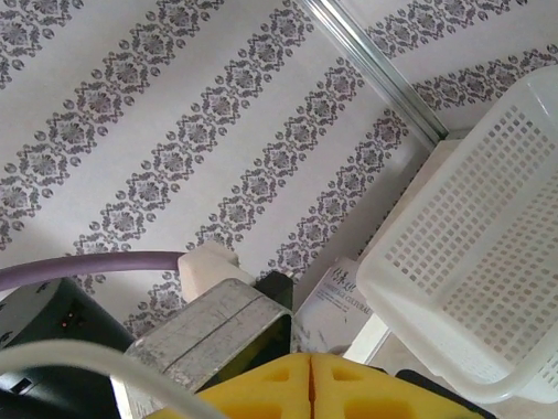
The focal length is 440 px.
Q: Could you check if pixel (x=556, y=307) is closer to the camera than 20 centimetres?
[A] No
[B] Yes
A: [A] No
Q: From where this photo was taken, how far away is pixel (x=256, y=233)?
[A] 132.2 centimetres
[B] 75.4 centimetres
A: [B] 75.4 centimetres
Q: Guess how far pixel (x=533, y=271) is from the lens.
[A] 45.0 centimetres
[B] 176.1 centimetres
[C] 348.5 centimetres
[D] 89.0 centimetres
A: [A] 45.0 centimetres
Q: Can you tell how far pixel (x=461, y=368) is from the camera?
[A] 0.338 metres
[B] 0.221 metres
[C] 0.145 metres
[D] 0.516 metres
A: [A] 0.338 metres
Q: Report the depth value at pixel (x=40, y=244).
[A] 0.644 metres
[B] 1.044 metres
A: [A] 0.644 metres
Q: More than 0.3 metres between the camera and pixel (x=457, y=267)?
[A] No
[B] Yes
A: [B] Yes
